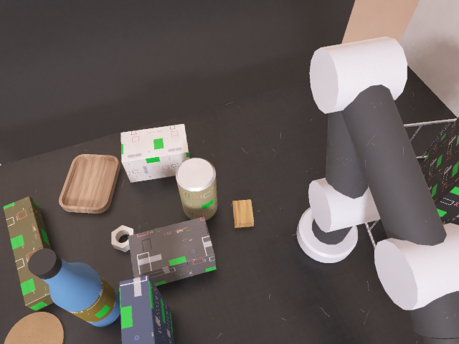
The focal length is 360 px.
<question>What's the z-distance of the block seen at 242,213 from the camera? Report lengths in mm.</question>
<answer>approx. 659 mm</answer>
<question>Is it the box seen at 24,245 or the bottle seen at 77,288 that's farther from the camera?</question>
<answer>the box</answer>
<question>Which one is less deep in the scene, the surface at 26,256 or the surface at 265,183?</question>
<answer>the surface at 26,256</answer>
<question>Distance between the block seen at 242,213 and the bottle seen at 77,288 please
Report lengths in mm.</question>
<answer>approx. 311 mm</answer>
<question>How far does the camera sit from the can seen at 197,188? Report lengths in mm.</question>
<answer>approx. 569 mm</answer>
